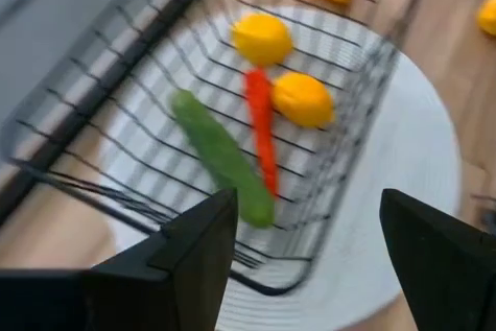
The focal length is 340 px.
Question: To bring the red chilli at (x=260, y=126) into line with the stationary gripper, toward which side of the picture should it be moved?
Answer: Right

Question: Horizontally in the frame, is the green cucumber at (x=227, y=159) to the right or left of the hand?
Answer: Left

